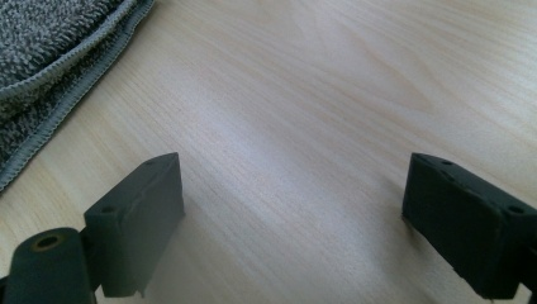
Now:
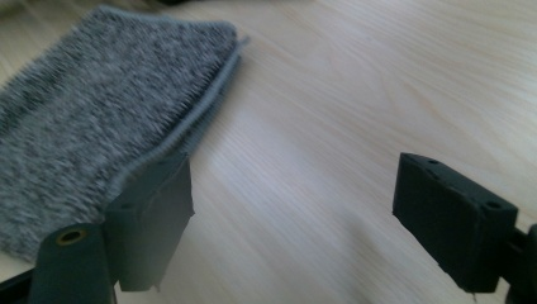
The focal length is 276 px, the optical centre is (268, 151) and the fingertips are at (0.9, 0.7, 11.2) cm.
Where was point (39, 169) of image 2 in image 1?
out of view
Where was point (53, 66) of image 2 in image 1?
out of view
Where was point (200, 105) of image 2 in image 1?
[92, 39]
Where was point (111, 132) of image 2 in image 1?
out of view
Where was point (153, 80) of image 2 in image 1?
[35, 11]
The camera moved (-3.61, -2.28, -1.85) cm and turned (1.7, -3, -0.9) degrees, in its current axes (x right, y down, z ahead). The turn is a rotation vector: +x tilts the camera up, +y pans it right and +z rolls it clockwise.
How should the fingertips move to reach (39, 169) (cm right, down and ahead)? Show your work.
In image 1: out of view, so can't triangulate
Depth by eye ~ 12.3 cm
Right of the camera = (x - centre x) * depth / focal length = (39 - 268) * 12.3 / 276 = -10.2 cm
Down from the camera = (y - centre y) * depth / focal length = (169 - 151) * 12.3 / 276 = 0.8 cm
Offset = (right, down, depth) - fingertips = (-10.2, 0.8, 12.3) - (0.9, 0.7, 11.2) = (-11.1, 0.1, 1.1) cm
Is that point where the fingertips would close? no
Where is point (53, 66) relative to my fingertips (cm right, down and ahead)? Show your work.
In image 1: out of view, so can't triangulate
Depth by eye ~ 15.9 cm
Right of the camera ~ -12.5 cm
Down from the camera ~ -5.0 cm
Offset = (right, down, depth) - fingertips = (-12.5, -5.0, 15.9) - (0.9, 0.7, 11.2) = (-13.4, -5.7, 4.7) cm
Is that point where the fingertips would close? no
